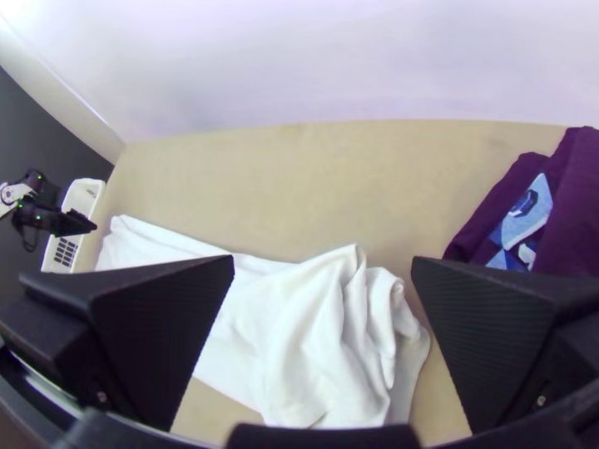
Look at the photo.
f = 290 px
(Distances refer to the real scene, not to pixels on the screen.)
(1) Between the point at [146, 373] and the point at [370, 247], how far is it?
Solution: Around 28.5 cm
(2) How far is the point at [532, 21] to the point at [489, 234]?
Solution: Around 32.5 cm
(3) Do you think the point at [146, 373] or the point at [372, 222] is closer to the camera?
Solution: The point at [146, 373]
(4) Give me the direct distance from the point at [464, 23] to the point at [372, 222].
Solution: Around 31.3 cm
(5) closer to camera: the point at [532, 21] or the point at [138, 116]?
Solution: The point at [532, 21]
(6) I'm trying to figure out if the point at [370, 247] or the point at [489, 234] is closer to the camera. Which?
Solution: The point at [489, 234]
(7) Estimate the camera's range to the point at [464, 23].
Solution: Around 27.3 cm
